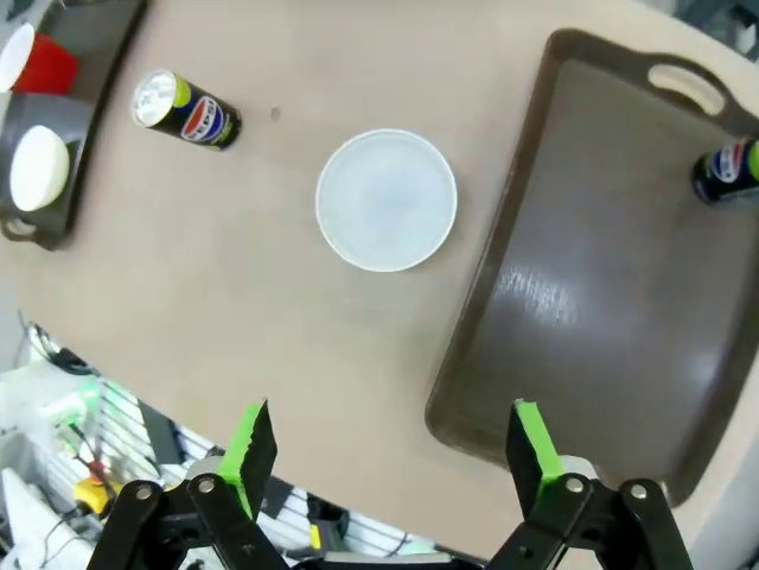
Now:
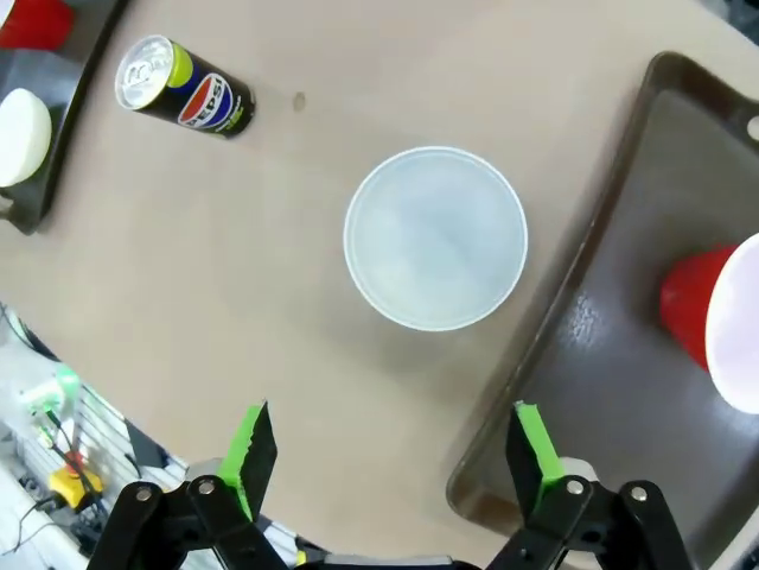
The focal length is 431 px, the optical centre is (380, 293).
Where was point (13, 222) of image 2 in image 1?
[37, 242]
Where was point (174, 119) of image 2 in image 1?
[179, 134]
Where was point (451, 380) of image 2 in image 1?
[417, 322]
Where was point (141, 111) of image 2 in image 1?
[153, 127]
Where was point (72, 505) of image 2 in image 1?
[97, 511]
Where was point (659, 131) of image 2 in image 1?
[566, 95]
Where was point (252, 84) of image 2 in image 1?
[236, 106]
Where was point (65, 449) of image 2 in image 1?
[89, 459]
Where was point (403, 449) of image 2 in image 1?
[385, 389]
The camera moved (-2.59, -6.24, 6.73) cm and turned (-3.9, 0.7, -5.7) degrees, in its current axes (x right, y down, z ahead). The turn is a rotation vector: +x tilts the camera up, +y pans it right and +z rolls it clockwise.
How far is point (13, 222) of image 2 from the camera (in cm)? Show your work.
Match in image 1: (37, 242)
Lens distortion: too large to triangulate
Depth by eye: about 37.3 cm
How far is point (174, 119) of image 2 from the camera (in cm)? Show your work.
Match in image 1: (179, 134)
Lens distortion: too large to triangulate
Depth by eye: about 25.3 cm
